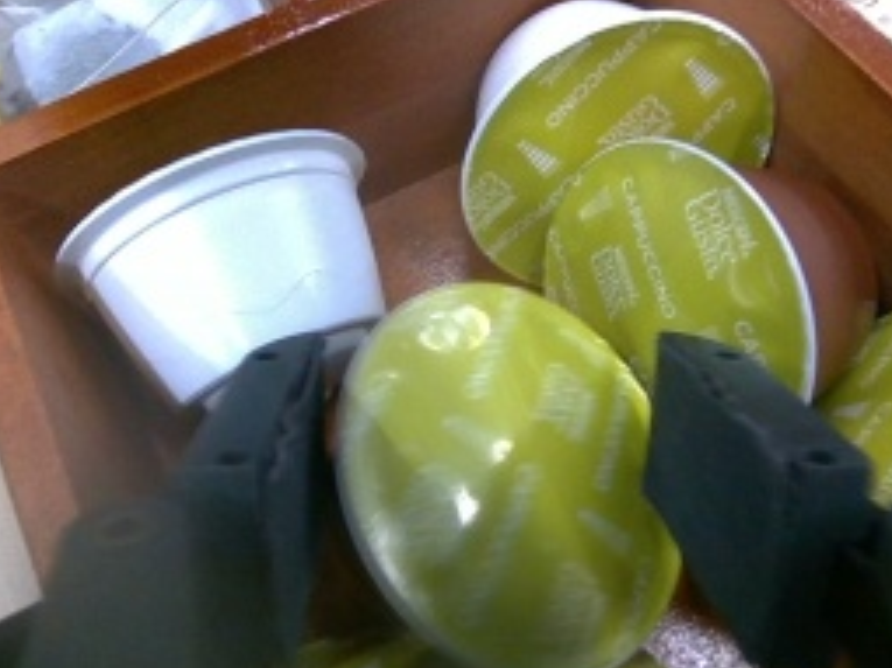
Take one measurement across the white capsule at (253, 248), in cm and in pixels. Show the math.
Real size: about 4.1 cm
Edges: (104, 321), (357, 199)
Size in pixels = sqrt((357 - 104)^2 + (321 - 199)^2) = 281 px
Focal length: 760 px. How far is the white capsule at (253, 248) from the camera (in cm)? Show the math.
Depth = focal length * real size / size in pixels = 760 * 4.1 / 281 = 11.1 cm
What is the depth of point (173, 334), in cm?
10.7
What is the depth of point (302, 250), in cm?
10.9
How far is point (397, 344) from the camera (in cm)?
9.1
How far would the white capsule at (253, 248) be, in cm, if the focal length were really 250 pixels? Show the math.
Depth = focal length * real size / size in pixels = 250 * 4.1 / 281 = 3.6 cm
